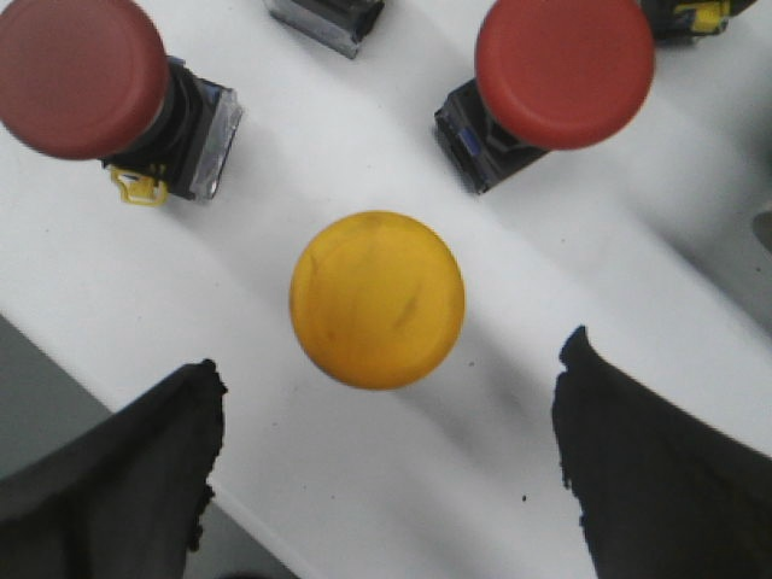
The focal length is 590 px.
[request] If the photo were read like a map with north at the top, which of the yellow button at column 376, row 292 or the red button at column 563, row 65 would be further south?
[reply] the yellow button
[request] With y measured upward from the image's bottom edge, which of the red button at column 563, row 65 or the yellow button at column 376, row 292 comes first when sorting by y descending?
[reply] the red button
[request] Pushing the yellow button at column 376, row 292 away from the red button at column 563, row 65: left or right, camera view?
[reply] left
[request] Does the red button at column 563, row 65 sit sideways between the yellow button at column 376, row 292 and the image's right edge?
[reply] yes
